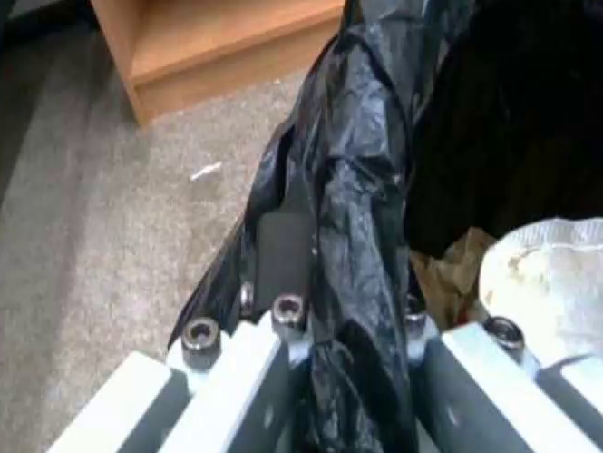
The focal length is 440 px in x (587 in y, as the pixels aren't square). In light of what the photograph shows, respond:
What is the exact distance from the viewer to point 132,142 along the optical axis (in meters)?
0.696

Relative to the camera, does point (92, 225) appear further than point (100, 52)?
No

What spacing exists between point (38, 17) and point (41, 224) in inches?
20.72

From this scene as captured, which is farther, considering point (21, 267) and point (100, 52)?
point (100, 52)

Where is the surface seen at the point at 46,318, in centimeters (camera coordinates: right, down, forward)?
(-31.9, 8.6, 54.1)

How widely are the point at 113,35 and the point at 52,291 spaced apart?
28.9 cm

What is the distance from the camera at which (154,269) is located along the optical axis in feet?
1.804

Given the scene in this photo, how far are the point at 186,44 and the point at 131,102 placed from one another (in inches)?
4.41

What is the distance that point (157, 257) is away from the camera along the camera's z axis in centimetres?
55.8

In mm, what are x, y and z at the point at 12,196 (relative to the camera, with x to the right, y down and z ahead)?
(-465, -36, 687)

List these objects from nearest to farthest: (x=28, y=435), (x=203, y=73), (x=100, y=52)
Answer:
(x=28, y=435) → (x=203, y=73) → (x=100, y=52)

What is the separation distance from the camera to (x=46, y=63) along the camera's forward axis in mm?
907

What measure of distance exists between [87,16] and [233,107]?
52.0 centimetres

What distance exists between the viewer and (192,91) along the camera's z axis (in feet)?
2.284

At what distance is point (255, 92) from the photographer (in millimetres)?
698

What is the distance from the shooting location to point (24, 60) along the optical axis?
3.065ft

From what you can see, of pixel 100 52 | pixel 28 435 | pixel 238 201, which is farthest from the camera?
pixel 100 52

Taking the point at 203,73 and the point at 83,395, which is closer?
the point at 83,395

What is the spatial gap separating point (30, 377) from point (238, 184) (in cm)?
30.1

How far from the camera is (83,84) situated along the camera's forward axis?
823 millimetres

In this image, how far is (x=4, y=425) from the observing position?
0.474 m

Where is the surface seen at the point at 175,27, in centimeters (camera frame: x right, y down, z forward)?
(-21.1, -24.9, 72.4)

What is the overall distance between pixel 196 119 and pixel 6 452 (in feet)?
1.352
